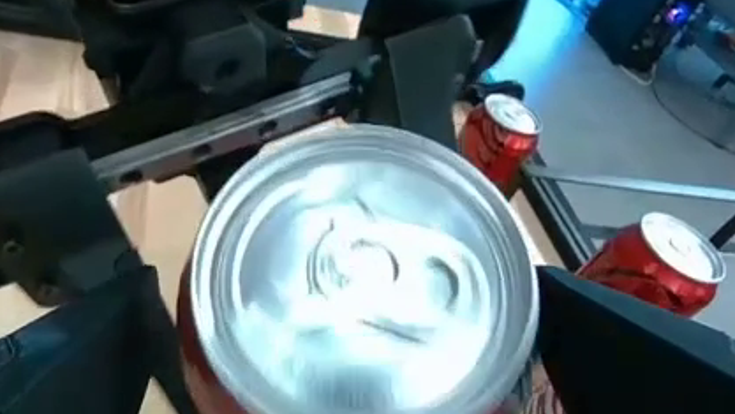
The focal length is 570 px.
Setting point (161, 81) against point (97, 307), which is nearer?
point (97, 307)

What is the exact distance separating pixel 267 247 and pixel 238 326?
1.4 centimetres

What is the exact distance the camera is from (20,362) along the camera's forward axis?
64 millimetres

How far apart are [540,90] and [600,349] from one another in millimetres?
3005

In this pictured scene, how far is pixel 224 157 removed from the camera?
163 mm

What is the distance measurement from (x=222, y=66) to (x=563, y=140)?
2655 mm

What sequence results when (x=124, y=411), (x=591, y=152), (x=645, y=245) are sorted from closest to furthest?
(x=124, y=411) < (x=645, y=245) < (x=591, y=152)

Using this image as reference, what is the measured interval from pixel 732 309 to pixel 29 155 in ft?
8.296

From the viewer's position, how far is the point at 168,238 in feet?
1.449

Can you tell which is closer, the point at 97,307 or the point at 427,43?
the point at 97,307

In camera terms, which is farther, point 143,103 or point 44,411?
point 143,103

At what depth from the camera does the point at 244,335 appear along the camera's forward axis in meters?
0.086

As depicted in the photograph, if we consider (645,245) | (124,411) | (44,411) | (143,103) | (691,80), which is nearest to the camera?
(44,411)

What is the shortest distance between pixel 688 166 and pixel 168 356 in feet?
10.393

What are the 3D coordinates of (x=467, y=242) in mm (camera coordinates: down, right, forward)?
(6, 16, 99)

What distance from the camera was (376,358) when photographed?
8.8 cm

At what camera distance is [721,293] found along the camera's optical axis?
2.263 meters

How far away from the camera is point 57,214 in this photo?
11.5 centimetres

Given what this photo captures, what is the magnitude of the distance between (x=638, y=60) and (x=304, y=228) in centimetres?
389.6

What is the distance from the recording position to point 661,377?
0.078 m

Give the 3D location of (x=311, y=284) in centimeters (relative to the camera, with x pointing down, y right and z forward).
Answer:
(1.2, -0.9, 9.1)

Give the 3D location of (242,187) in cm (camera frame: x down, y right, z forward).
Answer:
(-0.3, -2.1, 9.4)

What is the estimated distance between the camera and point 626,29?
351.6cm
